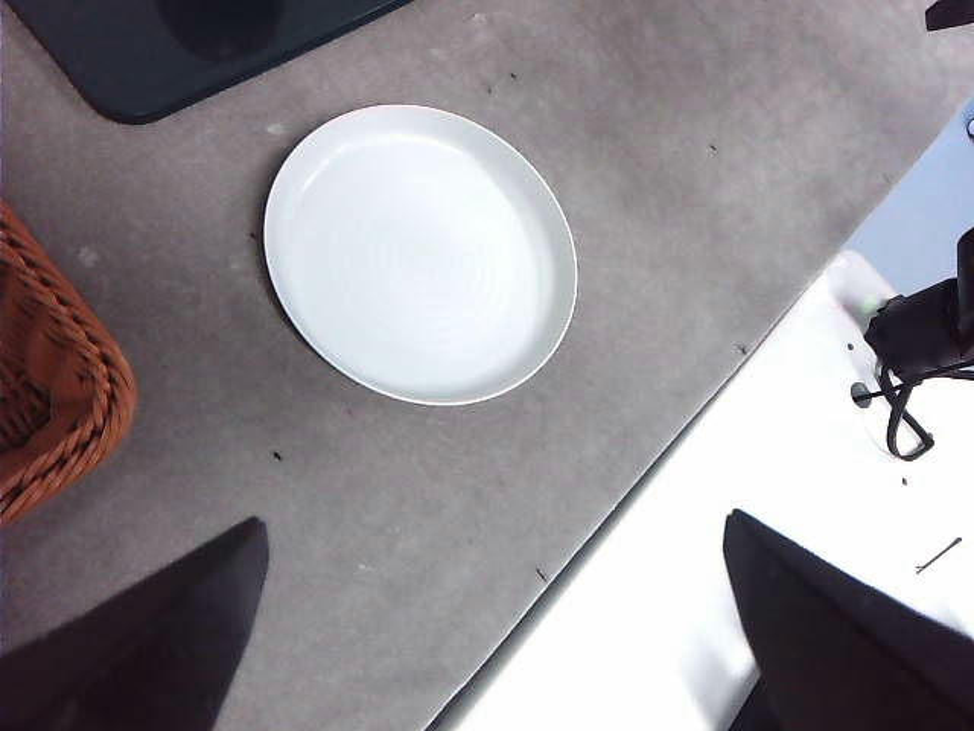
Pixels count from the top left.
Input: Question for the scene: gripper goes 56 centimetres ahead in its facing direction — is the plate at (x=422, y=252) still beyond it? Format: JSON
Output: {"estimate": false}
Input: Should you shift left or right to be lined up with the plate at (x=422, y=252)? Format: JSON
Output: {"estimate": "left"}
